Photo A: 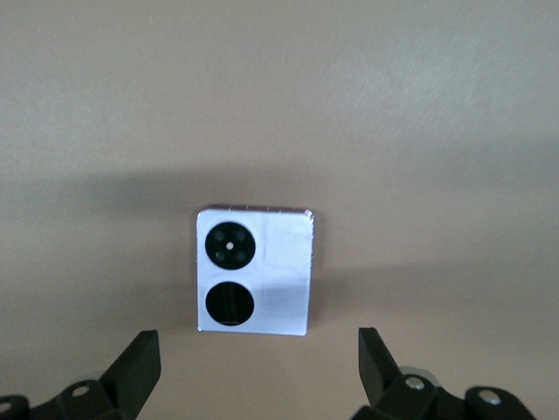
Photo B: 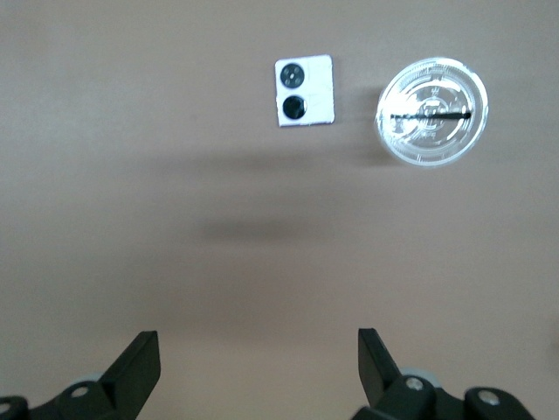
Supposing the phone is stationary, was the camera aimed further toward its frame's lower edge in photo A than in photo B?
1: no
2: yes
1
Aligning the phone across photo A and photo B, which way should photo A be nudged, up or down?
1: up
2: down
1
